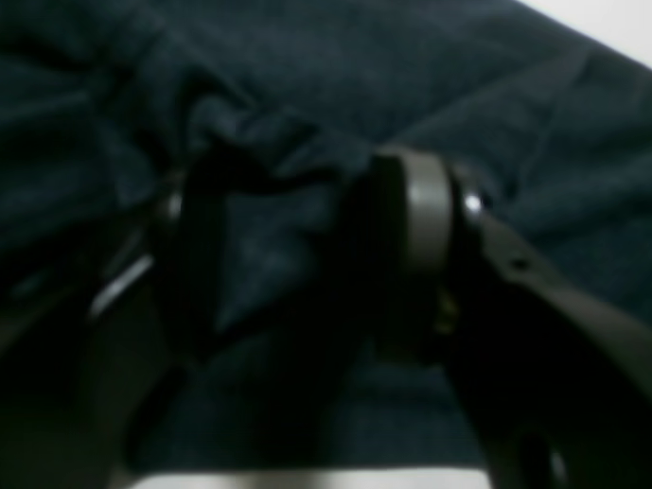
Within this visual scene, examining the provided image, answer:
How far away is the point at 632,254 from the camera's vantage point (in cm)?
17.3

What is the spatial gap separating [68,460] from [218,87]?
8.0cm

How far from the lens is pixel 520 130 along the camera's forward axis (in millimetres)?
152

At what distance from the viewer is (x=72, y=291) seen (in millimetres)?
72

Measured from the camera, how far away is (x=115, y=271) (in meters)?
0.08

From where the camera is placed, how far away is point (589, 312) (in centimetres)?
7.0

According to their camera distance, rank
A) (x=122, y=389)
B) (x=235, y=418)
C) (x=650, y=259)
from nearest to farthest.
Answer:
1. (x=122, y=389)
2. (x=235, y=418)
3. (x=650, y=259)

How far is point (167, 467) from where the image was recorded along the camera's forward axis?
0.12 m

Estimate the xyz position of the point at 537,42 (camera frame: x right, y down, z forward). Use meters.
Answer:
(0.064, -0.062, 0.157)

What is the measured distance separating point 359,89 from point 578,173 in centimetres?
8.0

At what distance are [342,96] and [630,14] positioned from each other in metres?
0.13

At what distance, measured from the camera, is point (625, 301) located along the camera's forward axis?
0.569 ft

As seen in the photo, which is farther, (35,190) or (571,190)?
(571,190)

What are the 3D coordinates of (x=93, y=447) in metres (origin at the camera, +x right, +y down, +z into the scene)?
(-0.035, 0.031, 0.078)

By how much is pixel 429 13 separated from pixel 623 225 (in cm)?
9.4

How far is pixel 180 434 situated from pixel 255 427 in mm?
17

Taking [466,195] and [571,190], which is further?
[571,190]

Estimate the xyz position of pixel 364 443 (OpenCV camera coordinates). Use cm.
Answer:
(1.0, 5.1, 13.5)

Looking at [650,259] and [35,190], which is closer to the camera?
[35,190]

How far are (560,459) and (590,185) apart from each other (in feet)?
0.38

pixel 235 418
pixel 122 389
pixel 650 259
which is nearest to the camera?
pixel 122 389

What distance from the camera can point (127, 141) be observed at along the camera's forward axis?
112 mm

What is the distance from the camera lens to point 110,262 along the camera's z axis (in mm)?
80
